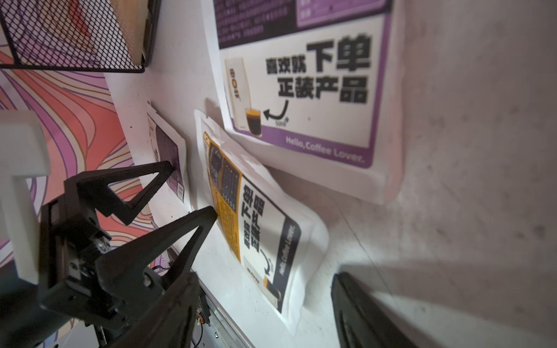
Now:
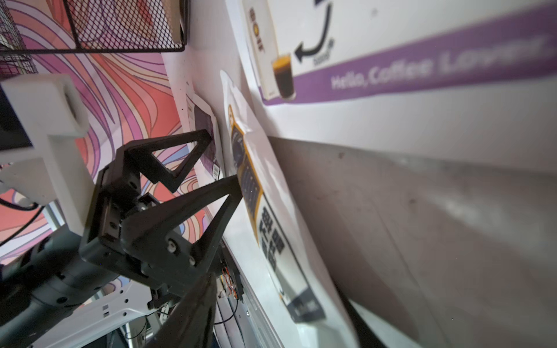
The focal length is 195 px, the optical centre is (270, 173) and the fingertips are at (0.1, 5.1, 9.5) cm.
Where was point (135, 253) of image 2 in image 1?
[114, 291]
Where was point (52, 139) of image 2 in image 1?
[15, 179]
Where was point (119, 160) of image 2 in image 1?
[72, 194]
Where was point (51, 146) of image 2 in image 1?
[14, 187]
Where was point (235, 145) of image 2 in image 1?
[212, 158]
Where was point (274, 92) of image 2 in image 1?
[245, 127]
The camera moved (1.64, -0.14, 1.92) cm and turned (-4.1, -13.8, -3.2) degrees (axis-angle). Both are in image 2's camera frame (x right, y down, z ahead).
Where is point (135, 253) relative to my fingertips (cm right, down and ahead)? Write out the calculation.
Same point in image 1: (114, 291)
Lens distortion: small
Without the rotation = (114, 291) rotated by (4.1, 13.8, 3.2) degrees = (179, 252)
Parallax in x = 179 - 135 = 44 px
Pixels from centre = 179 - 270 = -91 px
Depth = (focal length * move right - pixels from centre * move ahead) / parallax = (195 * 1.64 - (-91) * 1.92) / 44 = (319.8 - (-174.72)) / 44 = 494.52 / 44 = 11.2 cm
Right of the camera: about -7.8 cm
Down from the camera: about 4.3 cm
From the fingertips = (right, down, depth) - fingertips = (-7.8, 4.3, 11.2) - (0.1, 5.1, 9.5) = (-7.9, -0.8, 1.7) cm
Would the fingertips close on that exact spot? no
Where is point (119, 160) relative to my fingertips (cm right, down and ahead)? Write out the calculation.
Same point in image 1: (72, 194)
Lens distortion: small
Without the rotation = (72, 194) rotated by (4.1, 13.8, 3.2) degrees = (150, 170)
Parallax in x = 150 - 119 = 31 px
Pixels from centre = 150 - 270 = -120 px
Depth = (focal length * move right - pixels from centre * move ahead) / parallax = (195 * 1.64 - (-120) * 1.92) / 31 = (319.8 - (-230.4)) / 31 = 550.2 / 31 = 17.7 cm
Right of the camera = (x - centre x) * depth / focal length = (119 - 270) * 17.7 / 195 = -13.7 cm
Down from the camera = (y - centre y) * depth / focal length = (160 - 173) * 17.7 / 195 = -1.2 cm
From the fingertips = (right, down, depth) - fingertips = (-13.7, -1.2, 17.7) - (0.1, 5.1, 9.5) = (-13.8, -6.3, 8.2) cm
Would the fingertips close on that exact spot? no
